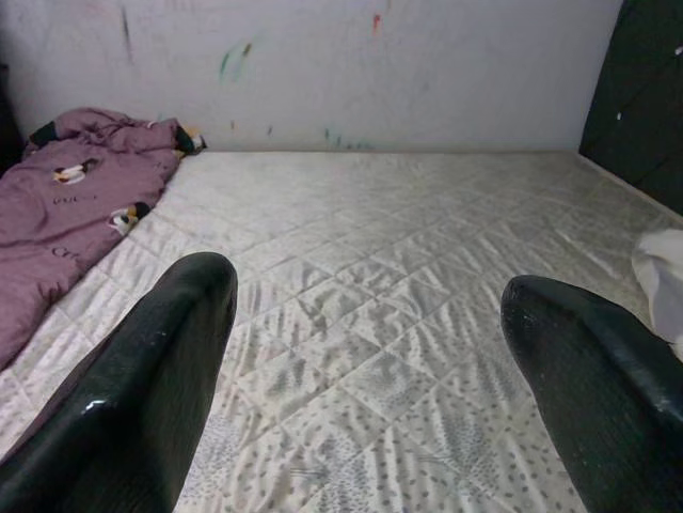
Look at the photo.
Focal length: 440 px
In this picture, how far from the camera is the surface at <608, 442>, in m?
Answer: It's about 0.066 m away.
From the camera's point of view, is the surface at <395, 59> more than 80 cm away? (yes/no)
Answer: yes
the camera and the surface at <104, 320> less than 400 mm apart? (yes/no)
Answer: no
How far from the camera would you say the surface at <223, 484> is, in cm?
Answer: That's 45.5 cm.
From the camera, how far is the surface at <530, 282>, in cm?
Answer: Estimated at 9.2 cm.
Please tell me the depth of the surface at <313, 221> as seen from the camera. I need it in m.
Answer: I'd say 0.963 m.
